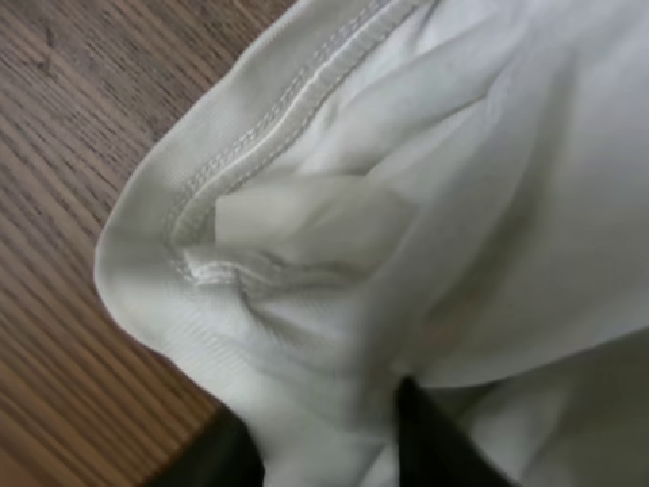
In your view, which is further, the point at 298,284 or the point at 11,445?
the point at 11,445

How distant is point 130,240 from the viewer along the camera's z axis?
0.377 feet

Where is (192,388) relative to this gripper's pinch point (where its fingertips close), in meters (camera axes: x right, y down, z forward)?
(-0.041, 0.010, 0.039)

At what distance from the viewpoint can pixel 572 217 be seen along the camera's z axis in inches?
3.76

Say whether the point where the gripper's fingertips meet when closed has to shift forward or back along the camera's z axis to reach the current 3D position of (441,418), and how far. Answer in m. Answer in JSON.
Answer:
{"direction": "back", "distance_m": 0.022}

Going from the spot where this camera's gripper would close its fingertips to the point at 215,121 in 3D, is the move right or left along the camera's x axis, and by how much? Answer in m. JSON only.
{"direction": "left", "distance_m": 0.025}

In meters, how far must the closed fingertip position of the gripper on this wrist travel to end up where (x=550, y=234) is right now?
0.061

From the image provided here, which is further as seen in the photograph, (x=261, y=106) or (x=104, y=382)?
(x=104, y=382)

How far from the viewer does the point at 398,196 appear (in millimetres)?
98

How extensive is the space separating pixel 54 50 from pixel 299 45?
58mm

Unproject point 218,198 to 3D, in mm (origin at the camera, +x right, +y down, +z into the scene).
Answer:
(-25, -11, 105)

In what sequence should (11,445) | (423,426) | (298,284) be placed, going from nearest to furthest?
1. (423,426)
2. (298,284)
3. (11,445)

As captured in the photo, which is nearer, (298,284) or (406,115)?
(406,115)

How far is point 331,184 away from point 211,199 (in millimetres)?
29

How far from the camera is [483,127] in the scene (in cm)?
9.0

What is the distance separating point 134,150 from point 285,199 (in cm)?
3.9

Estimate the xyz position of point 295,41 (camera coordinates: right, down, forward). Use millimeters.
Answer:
(-6, -40, 87)

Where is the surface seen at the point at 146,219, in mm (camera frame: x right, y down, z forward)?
(-45, -6, 111)

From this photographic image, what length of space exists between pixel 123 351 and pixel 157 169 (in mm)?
61

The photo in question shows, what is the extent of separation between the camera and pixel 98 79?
0.101 meters

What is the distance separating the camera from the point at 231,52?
93 millimetres

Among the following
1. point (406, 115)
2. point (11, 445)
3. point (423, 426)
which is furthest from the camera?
point (11, 445)

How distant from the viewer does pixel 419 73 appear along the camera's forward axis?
0.283 feet

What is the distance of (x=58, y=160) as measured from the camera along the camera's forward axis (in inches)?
4.36

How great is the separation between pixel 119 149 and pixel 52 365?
0.261 feet

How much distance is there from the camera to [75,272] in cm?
12.4
